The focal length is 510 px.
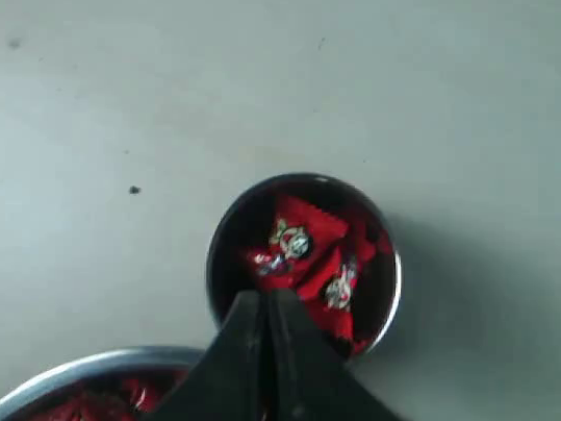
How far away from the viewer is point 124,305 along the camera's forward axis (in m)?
0.251

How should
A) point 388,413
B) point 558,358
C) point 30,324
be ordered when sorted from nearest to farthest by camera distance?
point 388,413
point 558,358
point 30,324

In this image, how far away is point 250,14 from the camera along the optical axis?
26.8cm

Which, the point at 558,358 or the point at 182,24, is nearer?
the point at 558,358

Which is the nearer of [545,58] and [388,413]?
[388,413]

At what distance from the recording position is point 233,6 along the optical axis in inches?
10.59

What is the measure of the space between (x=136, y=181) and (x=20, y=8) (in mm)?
122

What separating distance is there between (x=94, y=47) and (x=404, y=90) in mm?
165

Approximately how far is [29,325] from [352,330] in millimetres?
166

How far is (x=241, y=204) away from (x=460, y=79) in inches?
5.56

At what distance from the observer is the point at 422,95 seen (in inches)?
9.99

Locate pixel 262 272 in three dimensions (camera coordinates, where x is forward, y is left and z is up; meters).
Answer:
(0.186, 0.006, -0.022)

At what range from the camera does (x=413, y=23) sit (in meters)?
0.259

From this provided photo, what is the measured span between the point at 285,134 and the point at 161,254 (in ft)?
0.281

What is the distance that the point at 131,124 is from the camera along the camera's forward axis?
26.4 centimetres

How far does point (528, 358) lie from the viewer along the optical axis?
0.232 meters

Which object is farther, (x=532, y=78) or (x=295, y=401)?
(x=532, y=78)

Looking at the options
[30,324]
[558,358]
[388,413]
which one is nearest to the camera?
[388,413]

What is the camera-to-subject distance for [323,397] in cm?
7.5

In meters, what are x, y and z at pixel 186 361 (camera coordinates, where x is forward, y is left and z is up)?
(0.208, 0.038, -0.060)

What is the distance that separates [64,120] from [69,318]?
0.102 meters

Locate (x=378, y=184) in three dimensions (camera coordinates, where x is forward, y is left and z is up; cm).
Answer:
(24.9, -4.7, 1.2)

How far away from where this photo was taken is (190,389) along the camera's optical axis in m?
0.077
